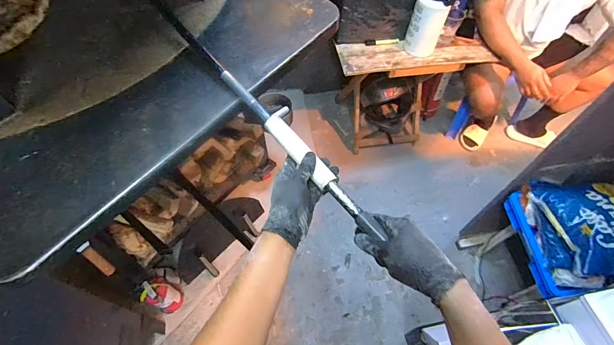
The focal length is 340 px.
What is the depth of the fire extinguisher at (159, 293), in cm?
137.6
